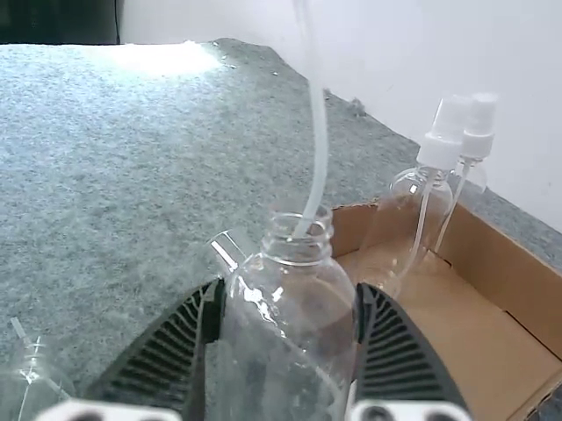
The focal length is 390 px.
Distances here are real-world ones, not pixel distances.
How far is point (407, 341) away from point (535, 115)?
462 mm

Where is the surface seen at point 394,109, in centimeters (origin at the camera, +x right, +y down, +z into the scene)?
(15.8, -15.2, 59.0)

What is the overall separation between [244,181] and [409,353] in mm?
283

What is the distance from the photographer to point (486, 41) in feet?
1.543

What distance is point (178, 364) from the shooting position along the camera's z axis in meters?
0.089

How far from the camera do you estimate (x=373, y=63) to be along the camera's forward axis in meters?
0.595

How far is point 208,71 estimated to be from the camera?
0.558 m

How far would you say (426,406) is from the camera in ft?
0.253

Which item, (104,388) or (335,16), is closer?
(104,388)

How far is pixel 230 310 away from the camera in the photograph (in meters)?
0.120

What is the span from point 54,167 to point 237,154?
0.157m

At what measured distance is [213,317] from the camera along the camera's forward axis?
11.8cm

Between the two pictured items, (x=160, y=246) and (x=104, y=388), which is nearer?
(x=104, y=388)

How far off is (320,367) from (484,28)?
0.489 m

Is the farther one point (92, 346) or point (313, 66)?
point (313, 66)

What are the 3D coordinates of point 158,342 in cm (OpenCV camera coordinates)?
(-3.1, 3.1, 9.5)

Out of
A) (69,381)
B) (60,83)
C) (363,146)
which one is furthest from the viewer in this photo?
(363,146)

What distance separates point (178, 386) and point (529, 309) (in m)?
0.293

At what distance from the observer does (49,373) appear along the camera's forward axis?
0.643 ft

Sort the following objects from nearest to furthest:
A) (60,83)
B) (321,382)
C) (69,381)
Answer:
(321,382) < (69,381) < (60,83)

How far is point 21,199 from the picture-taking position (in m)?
0.286

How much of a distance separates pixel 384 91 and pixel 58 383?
1.787 ft

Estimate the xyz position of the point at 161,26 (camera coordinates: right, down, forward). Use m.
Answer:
(-0.330, -0.478, 1.028)
